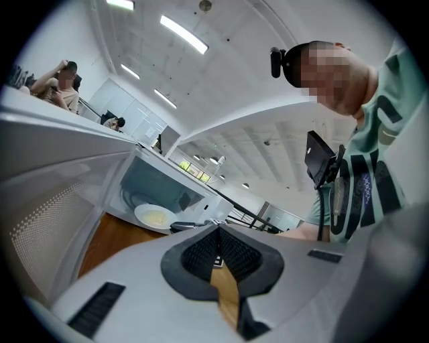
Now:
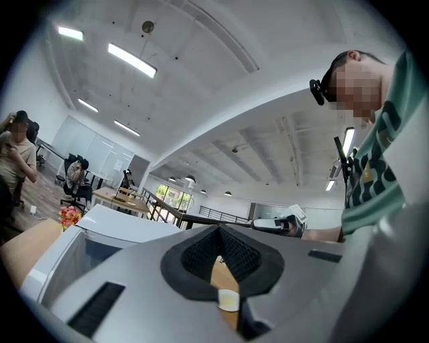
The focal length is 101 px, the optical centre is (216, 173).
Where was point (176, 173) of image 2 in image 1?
[201, 153]
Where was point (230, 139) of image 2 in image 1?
[265, 131]
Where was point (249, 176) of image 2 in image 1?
[271, 174]
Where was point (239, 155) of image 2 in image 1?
[269, 150]
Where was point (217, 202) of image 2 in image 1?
[233, 191]
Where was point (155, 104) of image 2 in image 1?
[198, 80]
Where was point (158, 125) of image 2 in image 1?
[196, 102]
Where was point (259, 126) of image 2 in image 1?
[297, 125]
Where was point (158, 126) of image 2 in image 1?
[195, 103]
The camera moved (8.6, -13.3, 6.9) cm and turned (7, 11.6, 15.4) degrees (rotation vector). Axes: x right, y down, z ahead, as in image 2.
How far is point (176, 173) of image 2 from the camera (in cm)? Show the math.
In image 1: (201, 153)
Lens distortion: small
Without the rotation = (201, 153) rotated by (-7, -11.6, -15.4) degrees = (176, 172)
Disparity in y = 172 - 173 = -1 px, too small to triangulate
Estimated depth: about 711.7 cm
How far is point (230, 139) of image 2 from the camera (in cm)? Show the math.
In image 1: (265, 131)
Lens distortion: too large to triangulate
Estimated depth: about 364.9 cm
